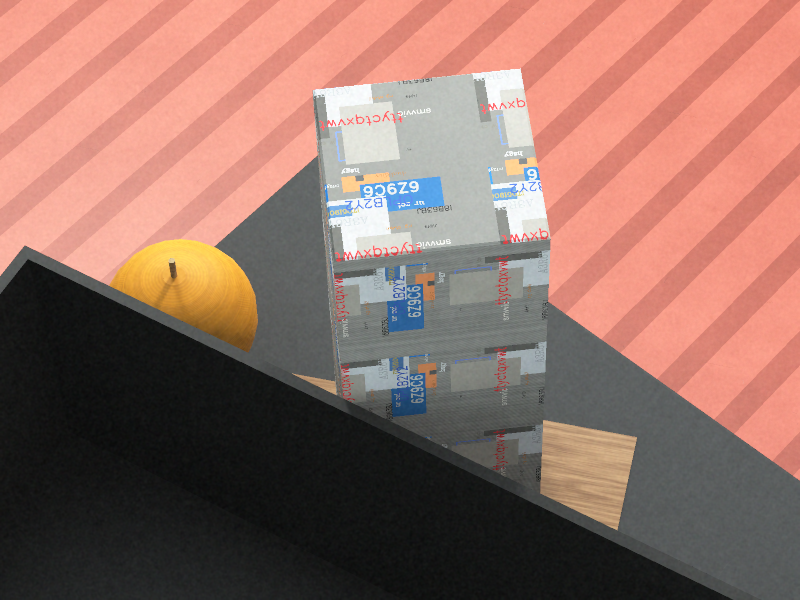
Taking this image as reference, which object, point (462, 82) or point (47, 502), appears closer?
point (462, 82)

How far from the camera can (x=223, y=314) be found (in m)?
1.024

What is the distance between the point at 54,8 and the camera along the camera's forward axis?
7.124ft

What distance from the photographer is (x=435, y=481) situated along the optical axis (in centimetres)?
91.6

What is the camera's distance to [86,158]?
82.09 inches

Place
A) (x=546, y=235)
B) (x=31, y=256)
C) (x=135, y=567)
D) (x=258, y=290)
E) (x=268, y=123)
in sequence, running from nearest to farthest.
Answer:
1. (x=546, y=235)
2. (x=31, y=256)
3. (x=135, y=567)
4. (x=258, y=290)
5. (x=268, y=123)

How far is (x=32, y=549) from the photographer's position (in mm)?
1018

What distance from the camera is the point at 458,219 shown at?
33.72 inches

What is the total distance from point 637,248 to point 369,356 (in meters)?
1.146

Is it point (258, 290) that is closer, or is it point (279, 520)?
point (279, 520)

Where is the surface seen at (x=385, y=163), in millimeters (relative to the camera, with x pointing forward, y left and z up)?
(870, 5, 44)

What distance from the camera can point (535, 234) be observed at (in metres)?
0.852

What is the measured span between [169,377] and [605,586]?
176 mm

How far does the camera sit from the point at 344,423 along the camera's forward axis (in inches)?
36.16

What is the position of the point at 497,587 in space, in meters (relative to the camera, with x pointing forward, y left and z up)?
(0.953, -0.035, -0.102)

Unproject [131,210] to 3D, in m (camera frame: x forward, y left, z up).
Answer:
(2.056, 0.205, 0.068)

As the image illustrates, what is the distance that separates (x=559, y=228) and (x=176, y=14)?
37.1 cm

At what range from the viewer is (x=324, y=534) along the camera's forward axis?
995mm

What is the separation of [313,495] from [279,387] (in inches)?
2.61

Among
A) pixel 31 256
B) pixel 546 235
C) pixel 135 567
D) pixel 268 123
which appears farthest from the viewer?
pixel 268 123

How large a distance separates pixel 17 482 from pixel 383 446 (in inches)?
6.99

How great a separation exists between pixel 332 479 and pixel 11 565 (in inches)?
5.53

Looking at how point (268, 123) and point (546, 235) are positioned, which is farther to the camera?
point (268, 123)
